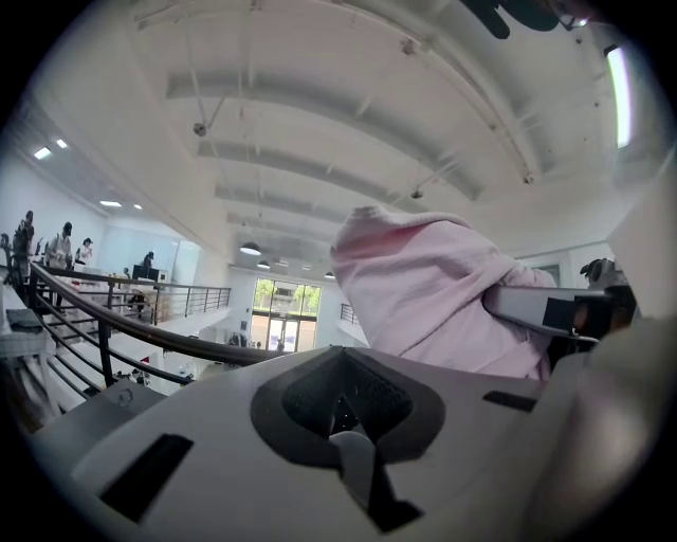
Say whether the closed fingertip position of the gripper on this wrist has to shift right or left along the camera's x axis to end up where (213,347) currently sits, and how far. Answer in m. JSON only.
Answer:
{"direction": "left", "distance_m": 0.598}

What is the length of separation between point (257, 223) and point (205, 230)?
1.68 m

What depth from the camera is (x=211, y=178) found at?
286.3 centimetres

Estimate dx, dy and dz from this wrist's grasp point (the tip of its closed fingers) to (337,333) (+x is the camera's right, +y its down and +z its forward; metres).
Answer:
(-0.138, 2.766, 6.370)

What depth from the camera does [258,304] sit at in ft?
19.70

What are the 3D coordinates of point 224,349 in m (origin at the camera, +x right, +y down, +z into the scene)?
(-0.536, 0.378, 0.590)

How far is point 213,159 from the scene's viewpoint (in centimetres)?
229.4

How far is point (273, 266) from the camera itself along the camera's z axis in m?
6.15

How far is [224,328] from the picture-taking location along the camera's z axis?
5.50 metres

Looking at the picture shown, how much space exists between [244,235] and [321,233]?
2.93 meters

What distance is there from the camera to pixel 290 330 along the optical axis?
6147 millimetres

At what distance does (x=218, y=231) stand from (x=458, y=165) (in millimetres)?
6250

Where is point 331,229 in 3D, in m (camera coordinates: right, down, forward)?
(-0.306, -1.266, 5.086)

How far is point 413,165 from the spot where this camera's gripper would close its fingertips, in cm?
291.6

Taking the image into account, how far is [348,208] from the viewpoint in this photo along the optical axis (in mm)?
4139

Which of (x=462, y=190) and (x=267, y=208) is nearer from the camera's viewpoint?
(x=462, y=190)

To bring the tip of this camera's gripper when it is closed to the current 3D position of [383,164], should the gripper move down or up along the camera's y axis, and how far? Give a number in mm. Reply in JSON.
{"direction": "up", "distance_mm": 1952}

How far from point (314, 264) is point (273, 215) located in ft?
8.82

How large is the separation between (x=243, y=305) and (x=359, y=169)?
632.3 cm

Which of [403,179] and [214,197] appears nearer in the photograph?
[403,179]

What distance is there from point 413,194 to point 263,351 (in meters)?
2.52

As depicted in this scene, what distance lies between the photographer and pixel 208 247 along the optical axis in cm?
384.7

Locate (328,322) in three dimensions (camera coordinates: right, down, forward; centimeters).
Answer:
(-53.0, 229.6, 648.2)

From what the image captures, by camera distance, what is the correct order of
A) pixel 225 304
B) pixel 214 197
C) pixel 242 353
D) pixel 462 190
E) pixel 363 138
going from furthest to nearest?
pixel 225 304 > pixel 214 197 > pixel 462 190 > pixel 363 138 > pixel 242 353

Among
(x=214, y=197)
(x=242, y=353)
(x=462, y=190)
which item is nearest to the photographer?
(x=242, y=353)

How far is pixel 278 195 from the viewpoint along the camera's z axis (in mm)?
3789
